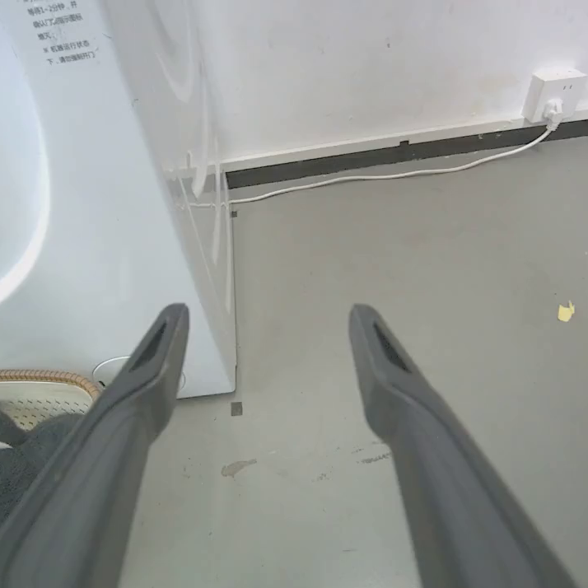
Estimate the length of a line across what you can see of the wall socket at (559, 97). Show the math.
Real span ~ 10.4 cm
Opposite edges: (529, 89), (578, 103)
Span in pixels = sqrt((578 - 529)**2 + (103 - 89)**2) = 51 px
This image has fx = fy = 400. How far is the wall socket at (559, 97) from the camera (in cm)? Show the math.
Distance from the camera = focal length * real span / span in pixels = 400 * 10.4 / 51 = 81.6 cm
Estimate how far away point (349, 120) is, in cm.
82.1
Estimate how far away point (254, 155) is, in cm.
87.1
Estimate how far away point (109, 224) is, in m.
0.327
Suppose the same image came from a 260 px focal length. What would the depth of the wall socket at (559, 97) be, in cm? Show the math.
Distance from the camera = focal length * real span / span in pixels = 260 * 10.4 / 51 = 53.0 cm
